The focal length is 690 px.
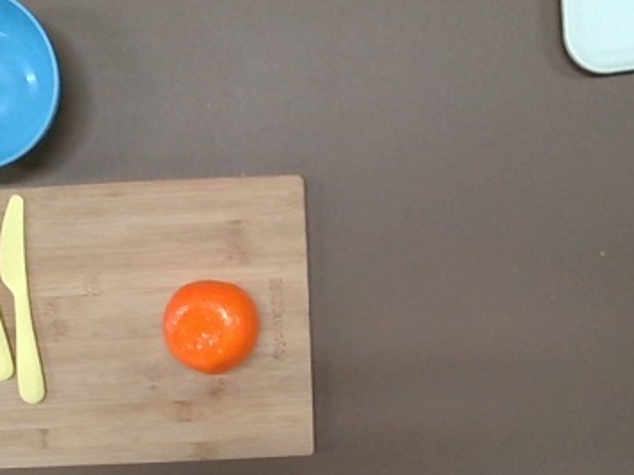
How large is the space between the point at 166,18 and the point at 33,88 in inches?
4.74

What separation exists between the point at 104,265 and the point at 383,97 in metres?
0.266

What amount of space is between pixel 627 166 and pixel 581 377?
0.181 m

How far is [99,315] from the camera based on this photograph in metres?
0.561

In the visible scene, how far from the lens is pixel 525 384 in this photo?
1.980 feet

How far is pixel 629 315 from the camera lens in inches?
23.92

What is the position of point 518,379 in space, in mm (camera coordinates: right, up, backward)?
(174, -124, -603)

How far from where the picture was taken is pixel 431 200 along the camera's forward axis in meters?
0.590

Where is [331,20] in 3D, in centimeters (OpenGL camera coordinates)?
(1.0, 17.2, -57.7)

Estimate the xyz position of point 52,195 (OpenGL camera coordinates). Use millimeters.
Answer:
(-215, 34, -555)

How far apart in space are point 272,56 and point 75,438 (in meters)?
0.359

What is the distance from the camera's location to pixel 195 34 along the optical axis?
57.0 cm

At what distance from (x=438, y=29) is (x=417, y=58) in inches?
1.09

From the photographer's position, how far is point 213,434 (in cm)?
57.3

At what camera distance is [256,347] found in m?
0.571

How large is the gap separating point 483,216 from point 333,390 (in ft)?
0.633

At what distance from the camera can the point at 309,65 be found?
578mm

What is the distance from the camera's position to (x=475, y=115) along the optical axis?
59.0 cm
